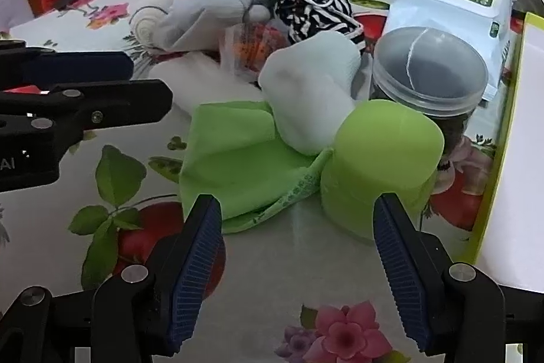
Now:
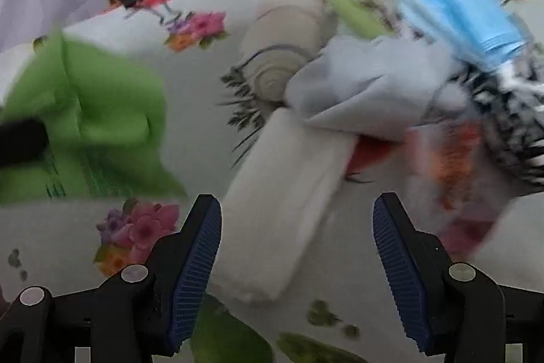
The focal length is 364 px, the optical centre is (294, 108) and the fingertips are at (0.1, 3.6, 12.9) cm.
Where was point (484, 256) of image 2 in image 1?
[265, 95]
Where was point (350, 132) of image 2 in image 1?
[194, 47]
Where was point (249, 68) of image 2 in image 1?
[135, 20]
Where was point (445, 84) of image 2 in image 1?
[251, 5]
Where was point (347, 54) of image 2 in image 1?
[185, 2]
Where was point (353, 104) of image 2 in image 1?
[191, 31]
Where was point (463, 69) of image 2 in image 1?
out of view
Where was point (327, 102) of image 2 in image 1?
[177, 35]
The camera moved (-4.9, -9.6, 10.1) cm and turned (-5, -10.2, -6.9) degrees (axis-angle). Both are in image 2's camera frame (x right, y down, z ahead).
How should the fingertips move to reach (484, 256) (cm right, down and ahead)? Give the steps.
In image 1: (265, 95)
Lens distortion: too large to triangulate
Estimated depth ≈ 11.9 cm
Right of the camera ≈ 7.4 cm
Down from the camera ≈ 5.7 cm
Offset = (right, down, depth) - fingertips = (7.4, 5.7, 11.9) - (0.1, 3.6, 12.9) = (7.3, 2.1, -1.0) cm
If I closed now, would that point be between the fingertips? no
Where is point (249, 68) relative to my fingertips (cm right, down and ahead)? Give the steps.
In image 1: (135, 20)
Lens distortion: too large to triangulate
Estimated depth ≈ 20.4 cm
Right of the camera = (x - centre x) · depth / focal length = (249 - 294) · 20.4 / 364 = -2.5 cm
Down from the camera = (y - centre y) · depth / focal length = (68 - 108) · 20.4 / 364 = -2.2 cm
Offset = (right, down, depth) - fingertips = (-2.5, -2.2, 20.4) - (0.1, 3.6, 12.9) = (-2.6, -5.8, 7.5) cm
If I closed now, would that point be between the fingertips? no
